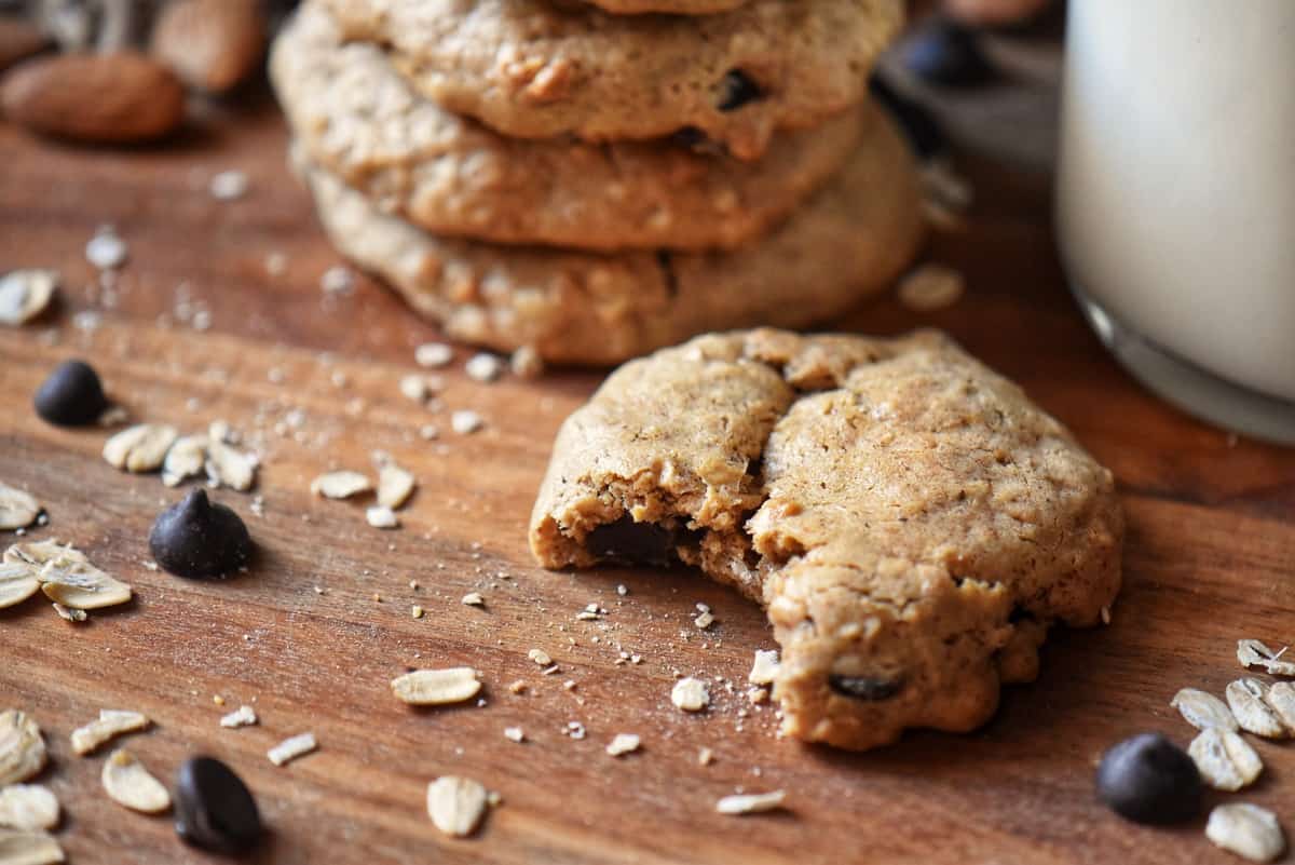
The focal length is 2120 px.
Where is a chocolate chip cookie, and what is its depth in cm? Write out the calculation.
Pixel: (645, 285)
Endpoints: (344, 254), (914, 248)
Apparent size = √((914 − 344)² + (254 − 248)²) = 570 px
True size ≈ 6.8 cm
Depth = focal length × true size ÷ apparent size = 2120 × 6.8 ÷ 570 = 25.3 cm
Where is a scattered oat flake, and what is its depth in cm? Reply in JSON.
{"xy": [436, 687], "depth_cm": 20.9}
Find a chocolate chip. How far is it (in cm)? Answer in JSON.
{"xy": [1148, 781], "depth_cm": 19.4}
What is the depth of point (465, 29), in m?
0.234
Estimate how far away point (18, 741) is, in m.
0.202
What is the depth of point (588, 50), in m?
0.230
